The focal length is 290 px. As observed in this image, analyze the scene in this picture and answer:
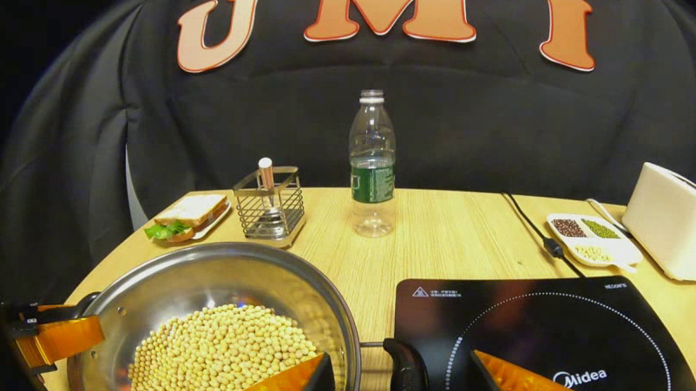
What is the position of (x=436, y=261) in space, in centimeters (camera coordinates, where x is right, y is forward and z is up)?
(11.8, 34.5, -9.9)

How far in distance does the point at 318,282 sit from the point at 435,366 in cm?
11.4

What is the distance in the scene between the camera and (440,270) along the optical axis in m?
0.327

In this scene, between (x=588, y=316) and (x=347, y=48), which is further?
(x=347, y=48)

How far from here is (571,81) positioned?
0.440m

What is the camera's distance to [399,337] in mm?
183

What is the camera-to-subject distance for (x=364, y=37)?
508mm

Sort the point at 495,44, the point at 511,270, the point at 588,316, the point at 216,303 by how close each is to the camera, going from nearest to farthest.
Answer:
the point at 588,316
the point at 216,303
the point at 511,270
the point at 495,44

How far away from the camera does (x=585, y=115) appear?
1.521ft

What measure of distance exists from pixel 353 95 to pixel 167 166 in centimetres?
56.6

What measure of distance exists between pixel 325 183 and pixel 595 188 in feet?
2.378

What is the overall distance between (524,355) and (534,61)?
2.105 ft

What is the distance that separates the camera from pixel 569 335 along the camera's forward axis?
14.5 centimetres

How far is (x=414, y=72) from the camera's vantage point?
526 mm

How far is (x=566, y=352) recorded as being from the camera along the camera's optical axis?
0.425 feet

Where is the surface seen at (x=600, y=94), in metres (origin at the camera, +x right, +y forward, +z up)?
(0.588, 0.424, 0.335)

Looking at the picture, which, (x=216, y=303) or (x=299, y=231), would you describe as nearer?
(x=216, y=303)

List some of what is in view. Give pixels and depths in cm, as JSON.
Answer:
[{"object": "induction cooktop", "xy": [534, 322], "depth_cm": 17.0}]
